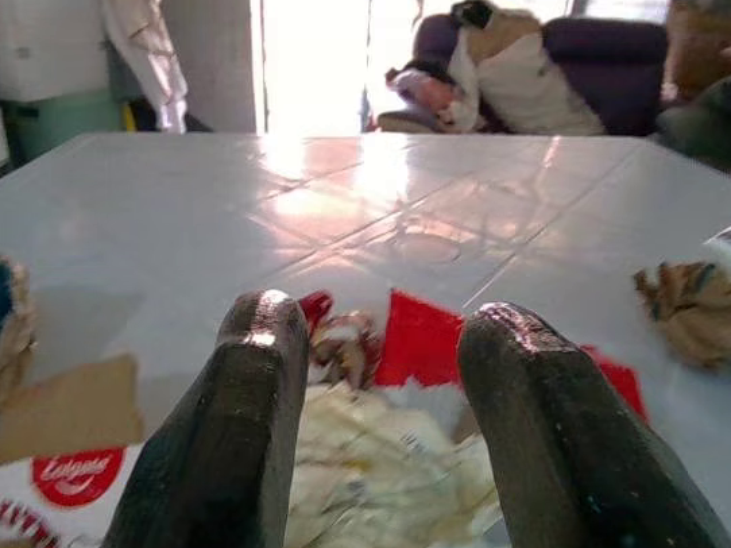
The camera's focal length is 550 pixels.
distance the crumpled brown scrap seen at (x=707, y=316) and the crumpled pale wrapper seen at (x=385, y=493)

20.2 centimeters

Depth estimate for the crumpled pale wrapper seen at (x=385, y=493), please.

16.3 centimeters

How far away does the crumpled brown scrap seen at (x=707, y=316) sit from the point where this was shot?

27.5 centimeters

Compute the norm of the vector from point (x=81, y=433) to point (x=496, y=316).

17.3 centimeters

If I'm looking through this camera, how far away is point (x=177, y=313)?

31.6 centimeters

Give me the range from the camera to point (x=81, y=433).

19.9 centimeters

